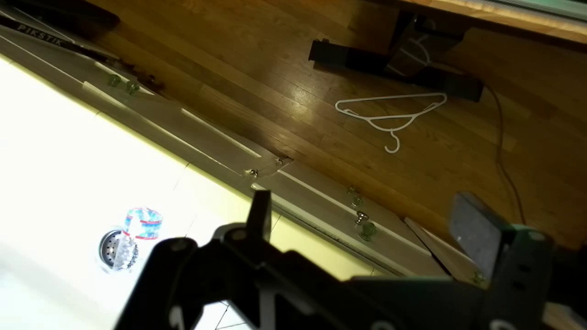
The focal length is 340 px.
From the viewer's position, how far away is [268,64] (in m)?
1.36

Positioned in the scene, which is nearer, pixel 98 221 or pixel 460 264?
pixel 98 221

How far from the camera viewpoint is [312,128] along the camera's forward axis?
4.506 feet

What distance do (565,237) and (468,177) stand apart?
16.91 inches

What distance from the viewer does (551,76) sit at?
1.27 metres

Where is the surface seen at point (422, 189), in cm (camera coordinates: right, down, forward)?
(50.9, 9.3, 135.4)

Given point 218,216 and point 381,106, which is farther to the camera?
point 381,106

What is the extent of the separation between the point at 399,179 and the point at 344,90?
0.42 meters

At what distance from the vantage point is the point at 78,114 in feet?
1.63

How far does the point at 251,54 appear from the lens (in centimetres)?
136.6

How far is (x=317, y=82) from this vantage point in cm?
135.4

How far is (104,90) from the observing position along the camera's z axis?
710 millimetres

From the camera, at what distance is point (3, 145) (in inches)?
28.32

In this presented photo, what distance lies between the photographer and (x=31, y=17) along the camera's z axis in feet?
3.84

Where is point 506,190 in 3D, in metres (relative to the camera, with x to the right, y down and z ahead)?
(0.824, 0.096, 1.318)

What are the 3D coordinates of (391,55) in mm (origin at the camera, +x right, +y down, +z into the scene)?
(277, -321, 975)

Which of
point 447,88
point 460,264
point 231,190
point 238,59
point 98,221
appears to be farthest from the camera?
point 238,59

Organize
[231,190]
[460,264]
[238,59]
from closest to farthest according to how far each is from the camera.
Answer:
[231,190]
[460,264]
[238,59]

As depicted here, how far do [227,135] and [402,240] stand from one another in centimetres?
59.1

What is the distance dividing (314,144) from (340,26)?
47.3 centimetres

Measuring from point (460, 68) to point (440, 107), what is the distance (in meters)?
0.16

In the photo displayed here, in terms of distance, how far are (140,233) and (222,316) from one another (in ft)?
0.87

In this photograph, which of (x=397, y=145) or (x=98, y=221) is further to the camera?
(x=397, y=145)
